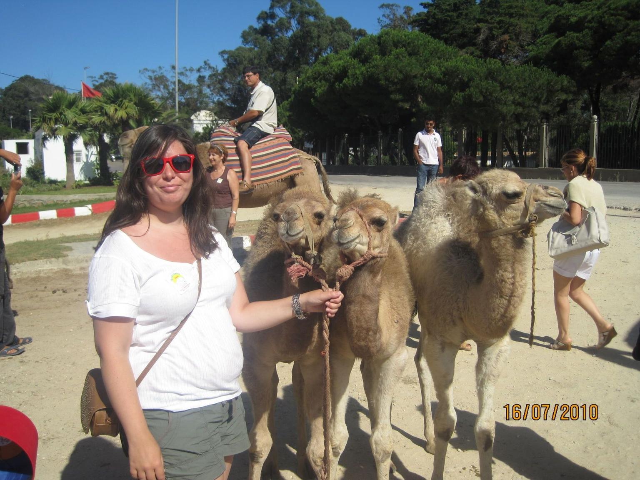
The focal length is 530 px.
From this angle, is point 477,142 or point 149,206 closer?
point 149,206

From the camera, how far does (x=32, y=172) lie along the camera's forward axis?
1411 inches

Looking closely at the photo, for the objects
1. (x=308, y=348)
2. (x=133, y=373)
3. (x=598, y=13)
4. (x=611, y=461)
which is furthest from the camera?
(x=598, y=13)

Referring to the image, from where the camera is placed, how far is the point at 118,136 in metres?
30.0

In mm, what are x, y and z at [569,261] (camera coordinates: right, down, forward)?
(2676, 234, 5719)

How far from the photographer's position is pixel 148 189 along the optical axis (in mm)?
2271

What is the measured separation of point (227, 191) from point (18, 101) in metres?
87.4

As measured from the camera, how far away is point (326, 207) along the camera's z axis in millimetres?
3365

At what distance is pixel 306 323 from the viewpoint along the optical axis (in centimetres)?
319

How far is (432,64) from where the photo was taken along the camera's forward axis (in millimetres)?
29359

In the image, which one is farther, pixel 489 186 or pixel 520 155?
pixel 520 155

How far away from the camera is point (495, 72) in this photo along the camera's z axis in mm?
25328

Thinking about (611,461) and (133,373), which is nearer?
(133,373)

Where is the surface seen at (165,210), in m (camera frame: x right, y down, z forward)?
(-0.67, -0.13, 2.31)

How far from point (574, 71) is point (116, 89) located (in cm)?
2385

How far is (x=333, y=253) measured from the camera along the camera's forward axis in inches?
121

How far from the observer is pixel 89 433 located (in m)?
4.42

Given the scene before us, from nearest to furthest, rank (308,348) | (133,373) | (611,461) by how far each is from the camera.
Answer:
1. (133,373)
2. (308,348)
3. (611,461)

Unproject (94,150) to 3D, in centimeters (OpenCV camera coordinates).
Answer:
(-1907, -759, 4512)

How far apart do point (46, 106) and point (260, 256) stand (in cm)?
2981

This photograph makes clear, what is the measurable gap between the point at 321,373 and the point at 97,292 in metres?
1.79

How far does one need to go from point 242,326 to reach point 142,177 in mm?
835

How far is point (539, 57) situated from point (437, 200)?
90.0 feet
